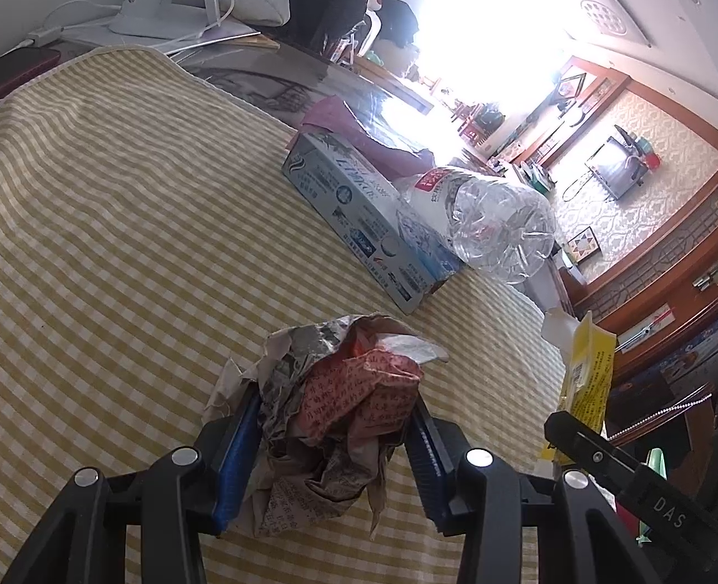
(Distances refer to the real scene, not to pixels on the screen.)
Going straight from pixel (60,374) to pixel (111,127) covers 18 cm.
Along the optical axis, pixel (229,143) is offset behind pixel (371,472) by 14 cm.
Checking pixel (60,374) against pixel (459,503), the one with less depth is pixel (459,503).
